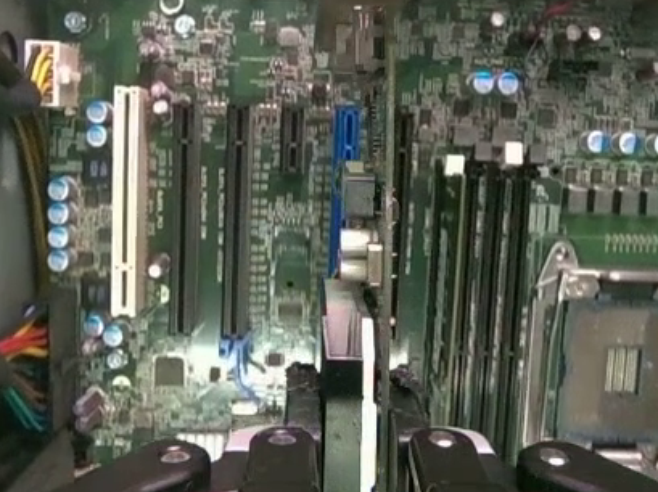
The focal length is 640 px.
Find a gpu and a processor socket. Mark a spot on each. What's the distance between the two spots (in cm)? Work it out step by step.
Gpu: at (348, 441), depth ≈ 12.7 cm
Processor socket: at (623, 370), depth ≈ 25.6 cm
Gap across the image ≈ 12.0 cm
Depth gap = 25.6 - 12.7 = 12.9 cm
Total distance = sqrt(gap across the image^2 + depth gap^2) = sqrt(12.0^2 + 12.9^2) = 17.6 cm
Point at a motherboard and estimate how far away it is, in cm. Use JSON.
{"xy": [272, 201], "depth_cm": 24.8}
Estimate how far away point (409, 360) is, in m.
0.252
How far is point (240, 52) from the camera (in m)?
0.244
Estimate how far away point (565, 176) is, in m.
0.249
